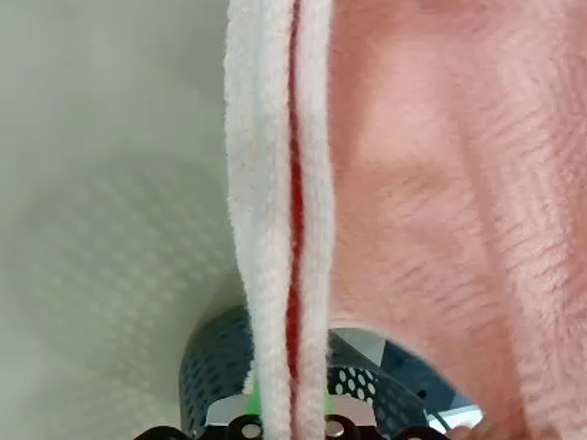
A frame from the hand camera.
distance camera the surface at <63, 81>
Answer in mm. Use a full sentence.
The distance between the camera and the surface at <63, 81> comes out to 459 mm.
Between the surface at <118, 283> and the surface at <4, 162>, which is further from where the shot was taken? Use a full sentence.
Of the surface at <4, 162> and the surface at <118, 283>, the more distant from the viewpoint is the surface at <118, 283>.
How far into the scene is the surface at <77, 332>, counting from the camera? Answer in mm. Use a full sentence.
The distance between the camera and the surface at <77, 332> comes out to 536 mm.
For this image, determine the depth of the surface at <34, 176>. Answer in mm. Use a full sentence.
The surface at <34, 176> lies at roughly 476 mm from the camera.
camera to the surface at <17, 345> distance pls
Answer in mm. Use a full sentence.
From the viewpoint of this photo, the surface at <17, 345> is 516 mm away.
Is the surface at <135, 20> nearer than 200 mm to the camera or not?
No
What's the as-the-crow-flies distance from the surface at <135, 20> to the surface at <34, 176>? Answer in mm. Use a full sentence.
Measured in 3D, the distance from the surface at <135, 20> to the surface at <34, 176> is 187 mm.
